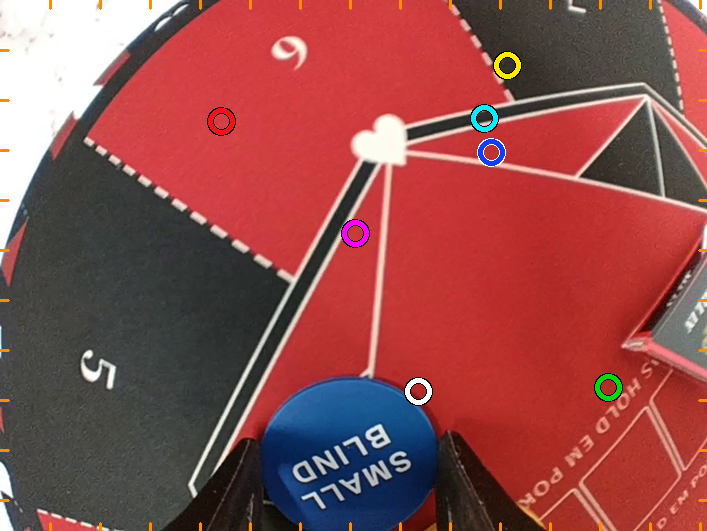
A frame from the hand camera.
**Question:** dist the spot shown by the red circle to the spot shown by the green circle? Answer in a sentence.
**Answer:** A string stretched from the spot shown by the red circle to the spot shown by the green circle would measure 15 cm.

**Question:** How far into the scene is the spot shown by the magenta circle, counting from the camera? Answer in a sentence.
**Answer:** The depth of the spot shown by the magenta circle is 10 cm.

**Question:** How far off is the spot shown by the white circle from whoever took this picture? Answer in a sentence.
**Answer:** The estimated depth of the spot shown by the white circle from the camera is 10 cm.

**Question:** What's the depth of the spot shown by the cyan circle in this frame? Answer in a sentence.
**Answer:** The camera sees the spot shown by the cyan circle at a depth of 10 cm.

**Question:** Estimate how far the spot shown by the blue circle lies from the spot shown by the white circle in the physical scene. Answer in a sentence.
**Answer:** The vector from the spot shown by the white circle to the spot shown by the blue circle has a length of 7 cm.

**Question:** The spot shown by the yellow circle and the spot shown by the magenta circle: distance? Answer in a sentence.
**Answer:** The straight-line distance between the spot shown by the yellow circle and the spot shown by the magenta circle is 8 cm.

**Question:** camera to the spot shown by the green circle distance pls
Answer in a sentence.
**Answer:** The distance from the camera to the spot shown by the green circle is 10 cm.

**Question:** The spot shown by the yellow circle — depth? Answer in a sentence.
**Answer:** The range from the camera to the spot shown by the yellow circle is 11 cm.

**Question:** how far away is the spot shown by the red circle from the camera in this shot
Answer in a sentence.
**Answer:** The spot shown by the red circle appears at a camera distance of 10 cm.

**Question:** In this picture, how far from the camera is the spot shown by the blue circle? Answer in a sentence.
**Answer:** The range from the camera to the spot shown by the blue circle is 10 cm.

